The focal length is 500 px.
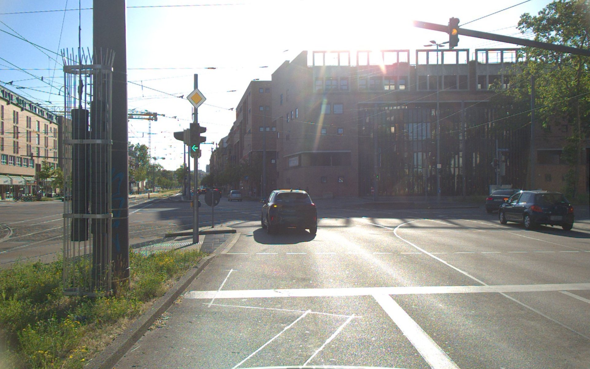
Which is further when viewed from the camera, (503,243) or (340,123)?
(340,123)

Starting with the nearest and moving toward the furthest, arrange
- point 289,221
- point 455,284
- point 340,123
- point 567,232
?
point 455,284 < point 289,221 < point 567,232 < point 340,123

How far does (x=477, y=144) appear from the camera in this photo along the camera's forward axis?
221ft

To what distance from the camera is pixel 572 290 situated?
24.7ft

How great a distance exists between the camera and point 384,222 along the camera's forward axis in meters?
22.1

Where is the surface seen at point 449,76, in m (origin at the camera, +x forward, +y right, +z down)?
(75.24, 22.65, -15.19)

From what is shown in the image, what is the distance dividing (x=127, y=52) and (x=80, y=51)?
69cm

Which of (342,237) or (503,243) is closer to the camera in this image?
(503,243)

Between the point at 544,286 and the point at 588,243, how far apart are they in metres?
7.55

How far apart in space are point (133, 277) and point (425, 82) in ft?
238

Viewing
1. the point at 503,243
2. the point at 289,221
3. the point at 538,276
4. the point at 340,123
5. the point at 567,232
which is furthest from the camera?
the point at 340,123

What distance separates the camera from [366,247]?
12.6m

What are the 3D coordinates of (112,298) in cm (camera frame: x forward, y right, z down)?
(607, -230, 136)

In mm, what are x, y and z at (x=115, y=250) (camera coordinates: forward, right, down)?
(6710, -2497, 885)

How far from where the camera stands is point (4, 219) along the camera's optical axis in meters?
28.6

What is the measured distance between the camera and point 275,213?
16.2 metres

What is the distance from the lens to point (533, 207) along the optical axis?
19545 mm

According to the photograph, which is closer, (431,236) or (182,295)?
(182,295)

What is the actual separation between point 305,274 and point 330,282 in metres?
0.68

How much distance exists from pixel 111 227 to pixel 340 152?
67.7m

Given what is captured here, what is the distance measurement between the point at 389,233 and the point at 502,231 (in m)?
4.43

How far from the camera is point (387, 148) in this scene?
69121 mm

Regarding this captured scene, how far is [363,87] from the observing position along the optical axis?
70.9 metres
